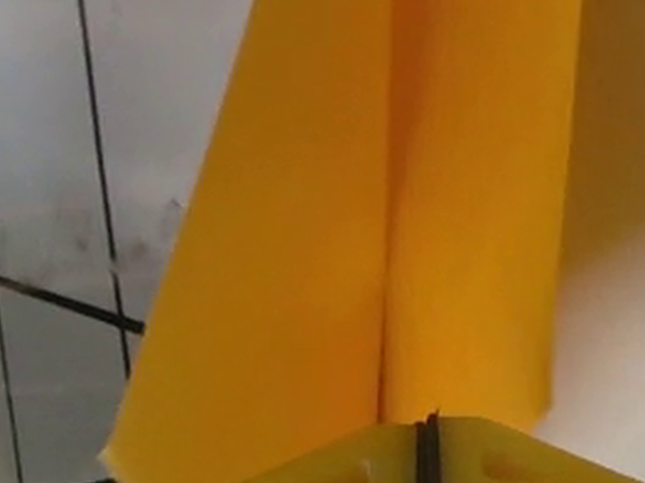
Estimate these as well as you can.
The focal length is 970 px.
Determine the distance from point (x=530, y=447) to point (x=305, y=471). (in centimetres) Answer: approx 1.9 cm
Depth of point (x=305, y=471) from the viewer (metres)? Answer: Point (x=305, y=471) sits about 0.082 m away.
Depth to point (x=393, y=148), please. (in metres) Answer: The depth is 0.157 m.
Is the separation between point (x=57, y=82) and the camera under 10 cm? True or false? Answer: false
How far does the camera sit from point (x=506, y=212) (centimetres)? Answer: It's 14.0 cm away.
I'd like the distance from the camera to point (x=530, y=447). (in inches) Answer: The camera is 3.3 in from point (x=530, y=447).
